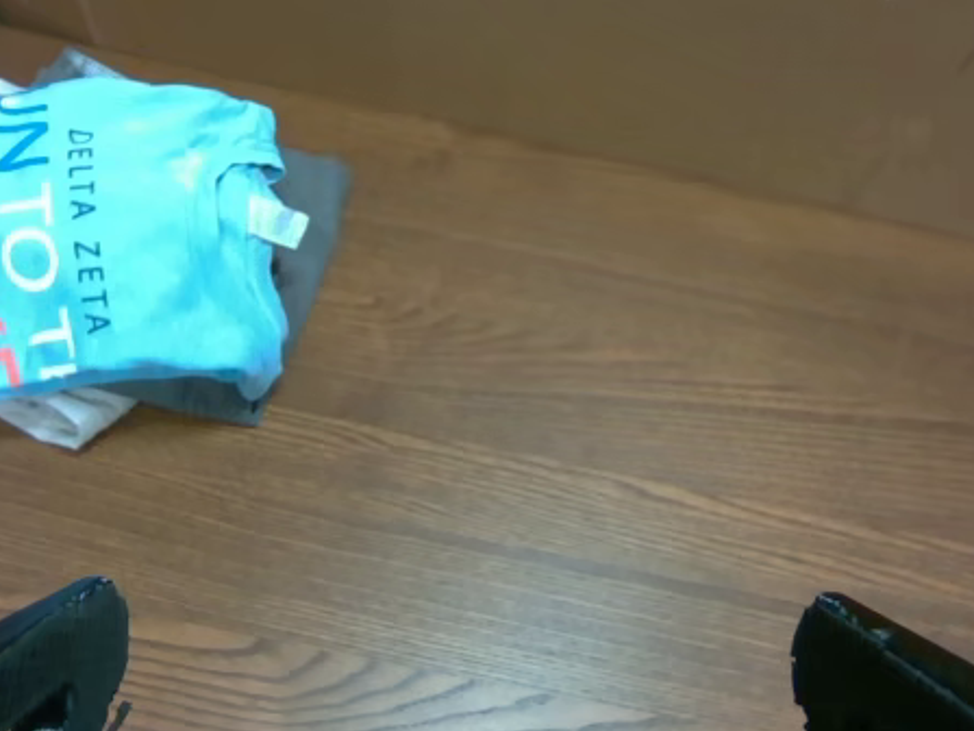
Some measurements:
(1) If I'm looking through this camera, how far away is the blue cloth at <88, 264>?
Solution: around 0.429 meters
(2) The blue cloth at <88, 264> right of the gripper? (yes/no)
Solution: no
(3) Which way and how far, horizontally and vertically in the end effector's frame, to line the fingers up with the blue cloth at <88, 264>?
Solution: 0.231 meters to the left, then 0.060 meters down
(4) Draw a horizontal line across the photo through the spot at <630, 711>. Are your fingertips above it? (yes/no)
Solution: yes
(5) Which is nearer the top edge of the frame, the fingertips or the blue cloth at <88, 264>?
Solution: the blue cloth at <88, 264>
